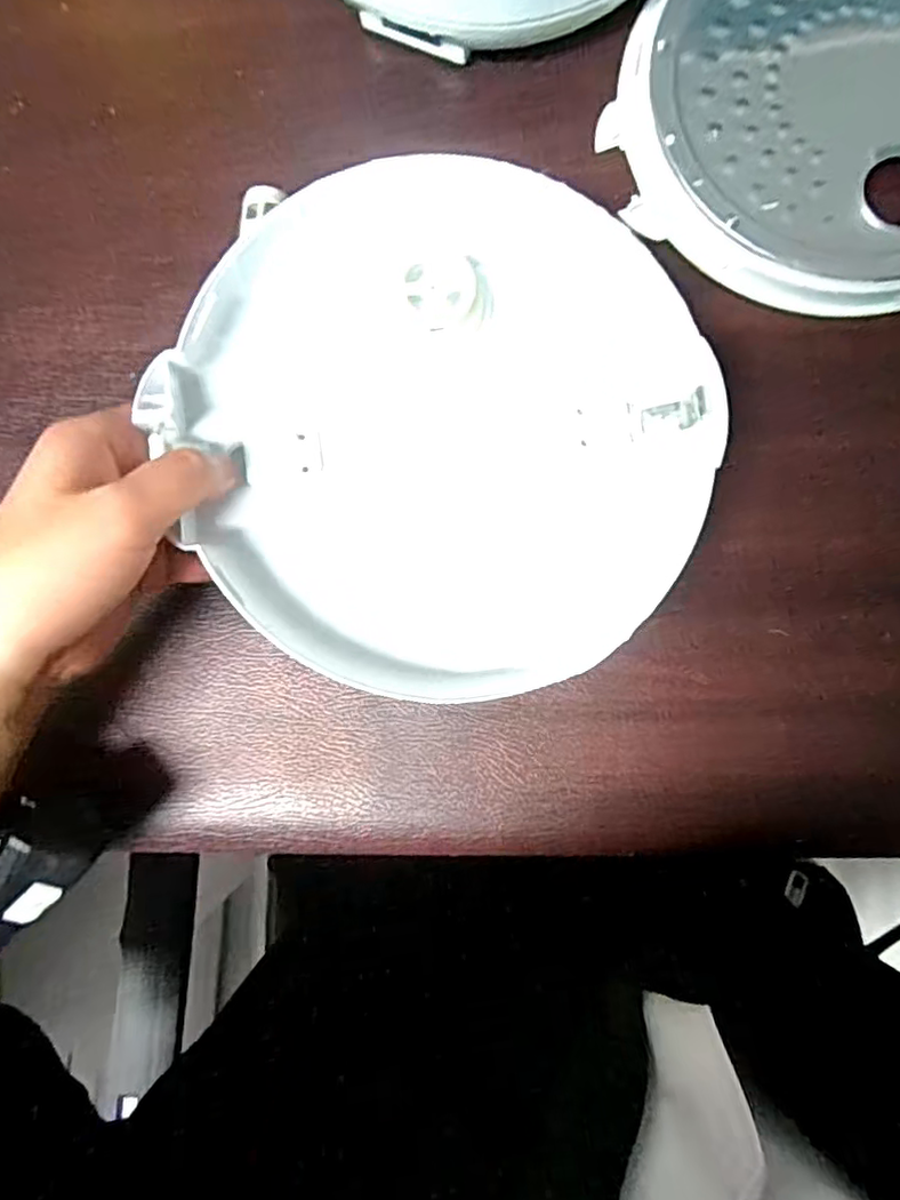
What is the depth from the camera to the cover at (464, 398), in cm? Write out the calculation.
Edges: (130, 413), (727, 413)
Physical size across the line of sight ≈ 23.7 cm
Size in pixels = 727 − 130 = 597 px
Focal length ≈ 680 px
Depth = focal length × physical size ÷ size in pixels = 680 × 23.7 ÷ 597 = 27.0 cm
